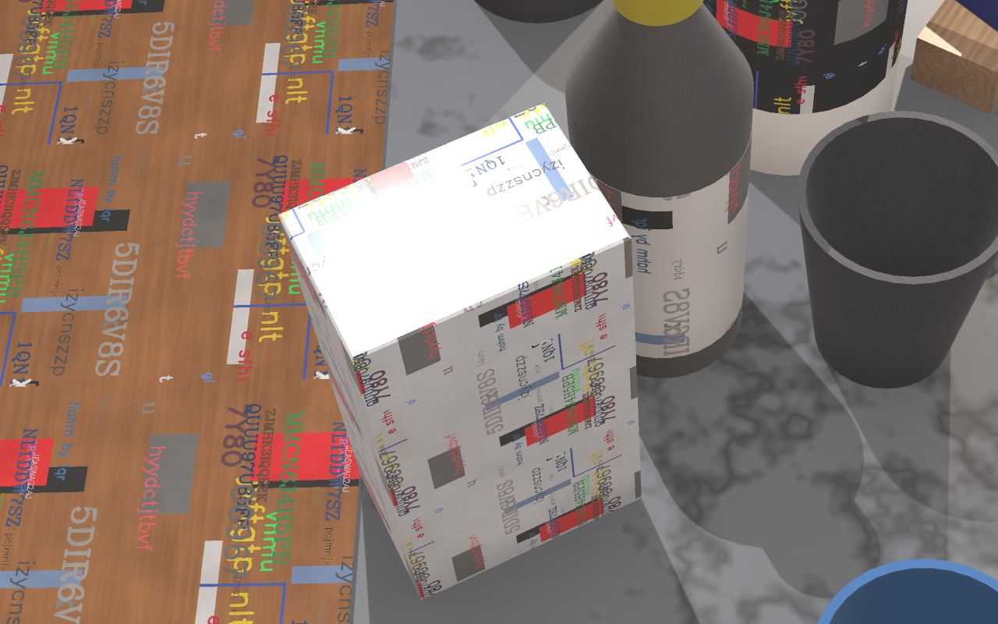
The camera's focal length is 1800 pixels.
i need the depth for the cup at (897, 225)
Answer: Around 27.1 in
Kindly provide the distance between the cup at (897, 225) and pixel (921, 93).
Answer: Around 3.9 in
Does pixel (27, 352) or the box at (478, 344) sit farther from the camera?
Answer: Pixel (27, 352)
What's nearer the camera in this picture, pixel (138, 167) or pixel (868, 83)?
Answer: Pixel (868, 83)
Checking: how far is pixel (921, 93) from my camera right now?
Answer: Around 30.1 in
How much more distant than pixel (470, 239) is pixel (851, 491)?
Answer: Around 5.1 in
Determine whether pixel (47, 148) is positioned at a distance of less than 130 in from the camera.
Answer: Yes
